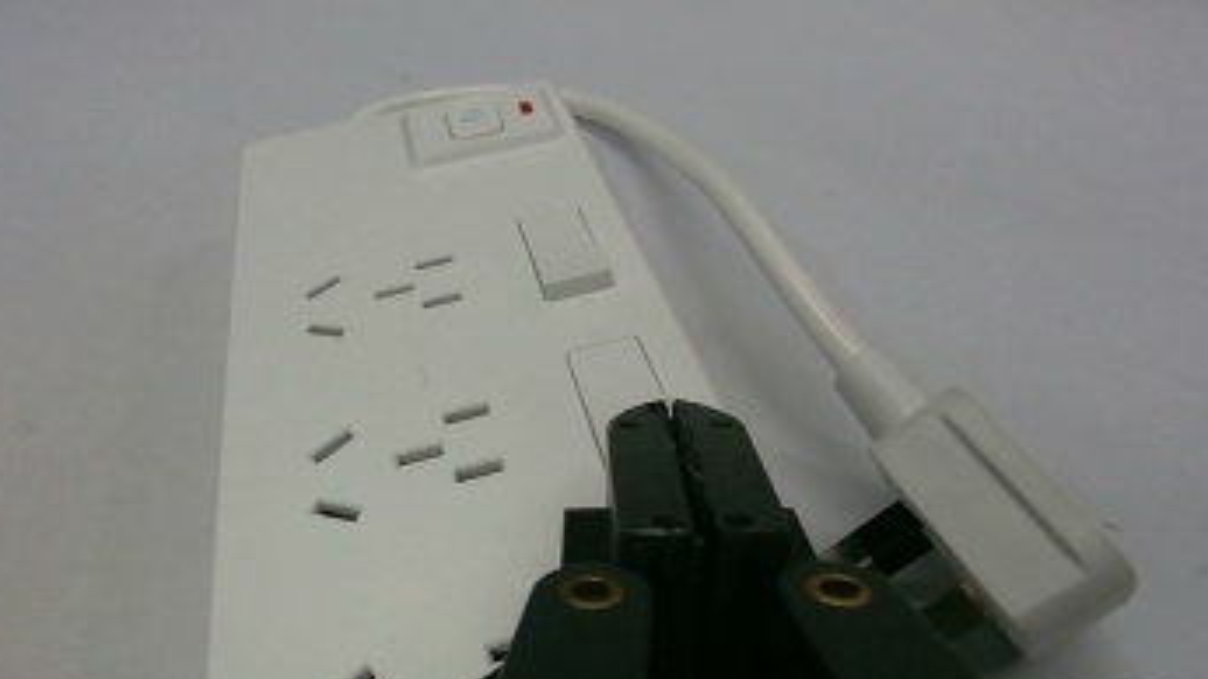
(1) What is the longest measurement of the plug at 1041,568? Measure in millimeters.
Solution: My estimate is 35 millimeters.
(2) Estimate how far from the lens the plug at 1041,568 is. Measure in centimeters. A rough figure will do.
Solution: The plug at 1041,568 sits about 10 centimeters away.
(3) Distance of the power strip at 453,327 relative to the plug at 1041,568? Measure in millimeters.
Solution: That's roughly 104 millimeters.
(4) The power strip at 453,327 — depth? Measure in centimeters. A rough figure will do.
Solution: 14 centimeters from the camera.
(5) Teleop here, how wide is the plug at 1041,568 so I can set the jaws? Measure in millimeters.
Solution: Maybe 16 millimeters.
